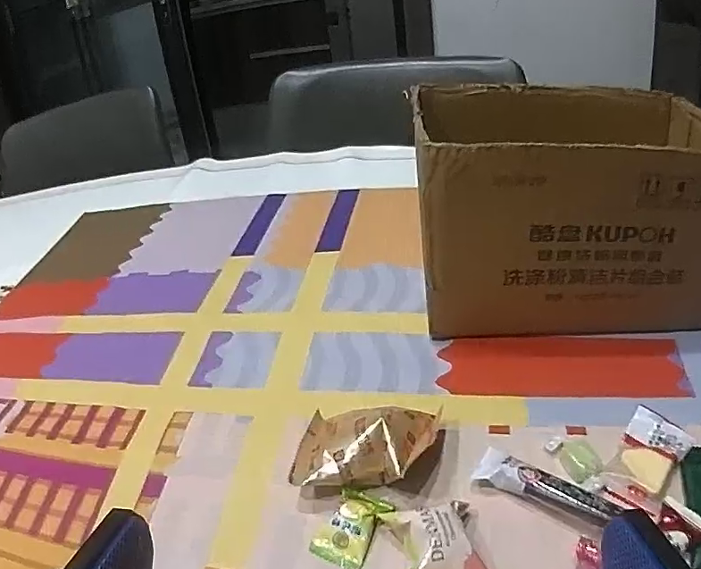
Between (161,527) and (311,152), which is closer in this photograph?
(161,527)

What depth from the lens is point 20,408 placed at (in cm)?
40.3

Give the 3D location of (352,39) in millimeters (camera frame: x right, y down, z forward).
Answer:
(-1, -763, 1591)

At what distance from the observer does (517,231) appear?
34.3 cm

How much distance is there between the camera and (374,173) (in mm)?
676

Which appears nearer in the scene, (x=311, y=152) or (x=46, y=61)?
(x=311, y=152)

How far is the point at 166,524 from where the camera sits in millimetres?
299

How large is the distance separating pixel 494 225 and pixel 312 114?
0.50 metres

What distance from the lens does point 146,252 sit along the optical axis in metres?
0.59

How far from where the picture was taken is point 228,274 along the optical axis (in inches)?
20.54

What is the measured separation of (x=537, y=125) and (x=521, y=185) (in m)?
0.15

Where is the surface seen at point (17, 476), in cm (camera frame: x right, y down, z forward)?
(-25.4, 13.5, 34.0)

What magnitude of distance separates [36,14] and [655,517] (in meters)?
2.07

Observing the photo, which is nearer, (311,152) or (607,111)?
(607,111)

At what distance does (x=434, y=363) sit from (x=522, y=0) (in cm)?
122.6

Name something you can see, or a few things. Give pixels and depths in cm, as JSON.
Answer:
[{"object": "open brown cardboard box", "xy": [580, 215], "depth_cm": 32.9}, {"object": "gold crumpled bag", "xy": [366, 447], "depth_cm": 29.1}, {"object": "green-yellow packet", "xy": [348, 532], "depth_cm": 27.4}, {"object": "cream packet", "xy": [446, 564], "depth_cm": 23.6}]

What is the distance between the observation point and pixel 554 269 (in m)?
0.35

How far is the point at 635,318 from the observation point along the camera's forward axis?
0.37 m
